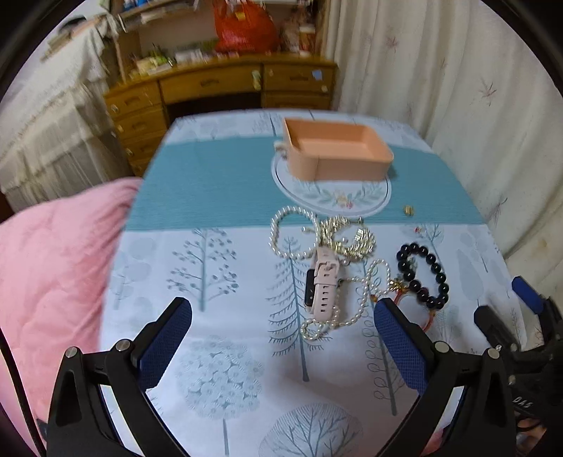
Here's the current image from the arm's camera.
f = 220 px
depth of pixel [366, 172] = 31.3 centimetres
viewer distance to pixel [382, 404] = 15.3 centimetres
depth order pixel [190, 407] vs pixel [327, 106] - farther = pixel [327, 106]
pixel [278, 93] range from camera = 86.9 centimetres
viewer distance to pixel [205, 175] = 32.6 centimetres
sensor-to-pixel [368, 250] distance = 24.4 centimetres
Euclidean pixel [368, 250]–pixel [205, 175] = 26.8 centimetres
